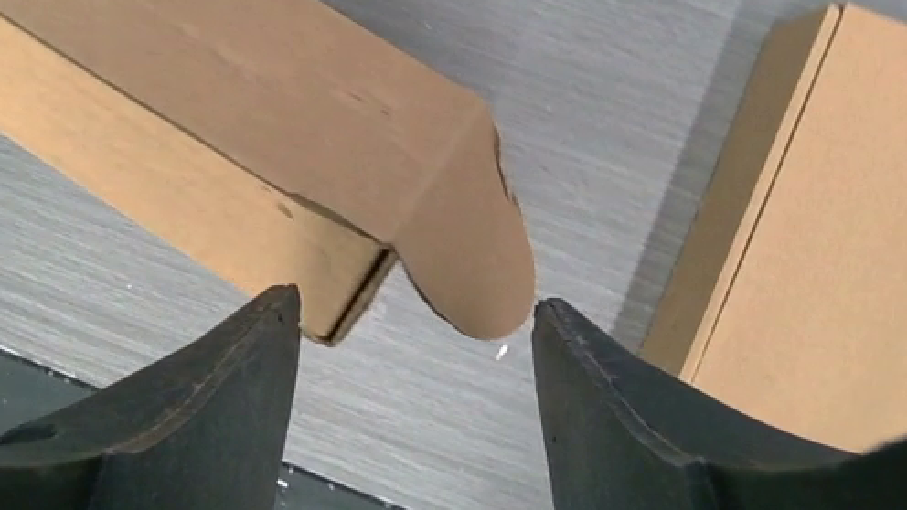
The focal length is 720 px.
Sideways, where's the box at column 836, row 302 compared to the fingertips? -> right: 16.6 cm
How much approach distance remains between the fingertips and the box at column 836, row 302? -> 7.7 cm
